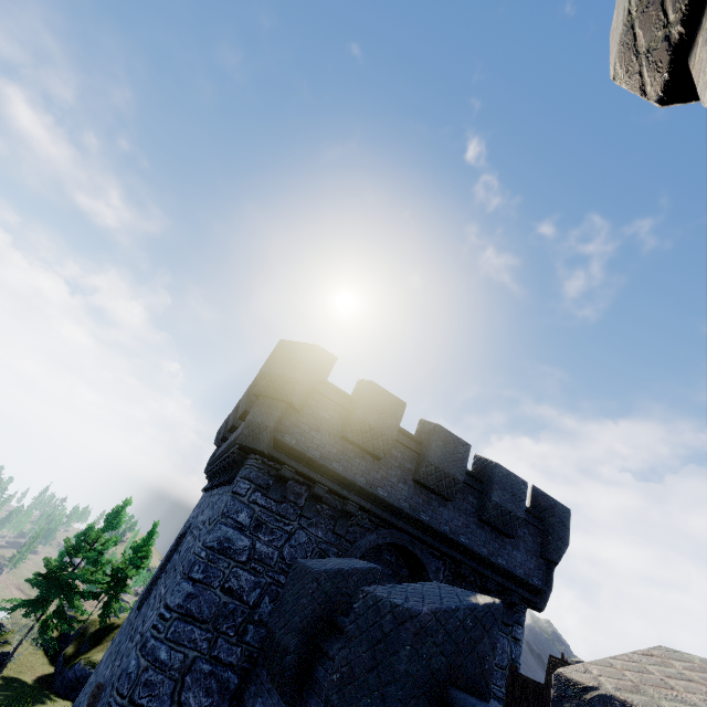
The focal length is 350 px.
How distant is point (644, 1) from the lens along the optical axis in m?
2.28

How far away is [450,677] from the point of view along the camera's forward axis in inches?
148

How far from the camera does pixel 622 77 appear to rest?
2.62m

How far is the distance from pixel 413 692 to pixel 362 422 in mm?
6336

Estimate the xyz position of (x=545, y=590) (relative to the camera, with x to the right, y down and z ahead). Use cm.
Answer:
(590, 729, 1088)

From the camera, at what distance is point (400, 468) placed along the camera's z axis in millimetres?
10242

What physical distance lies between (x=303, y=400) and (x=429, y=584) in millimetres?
5428

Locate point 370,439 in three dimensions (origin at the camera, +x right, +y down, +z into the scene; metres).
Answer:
(0.47, 2.36, 9.73)

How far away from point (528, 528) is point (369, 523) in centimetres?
565

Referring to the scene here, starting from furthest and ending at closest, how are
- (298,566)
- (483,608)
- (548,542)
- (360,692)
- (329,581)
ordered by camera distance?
1. (548,542)
2. (298,566)
3. (329,581)
4. (483,608)
5. (360,692)

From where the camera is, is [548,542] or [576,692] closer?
[576,692]

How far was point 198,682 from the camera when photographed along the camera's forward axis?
23.2 feet

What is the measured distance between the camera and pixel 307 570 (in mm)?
6633

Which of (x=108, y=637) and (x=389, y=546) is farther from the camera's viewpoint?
(x=108, y=637)

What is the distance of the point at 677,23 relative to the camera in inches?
80.8

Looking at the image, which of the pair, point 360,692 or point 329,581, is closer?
point 360,692

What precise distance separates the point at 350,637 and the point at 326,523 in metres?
4.88

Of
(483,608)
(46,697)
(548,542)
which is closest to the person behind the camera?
(483,608)

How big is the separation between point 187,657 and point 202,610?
0.80 meters

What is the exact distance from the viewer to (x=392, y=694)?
3.49m

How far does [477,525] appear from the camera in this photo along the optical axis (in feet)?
35.1

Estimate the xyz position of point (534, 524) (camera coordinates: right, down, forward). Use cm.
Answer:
(592, 559, 1158)

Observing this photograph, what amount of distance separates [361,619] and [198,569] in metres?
4.99
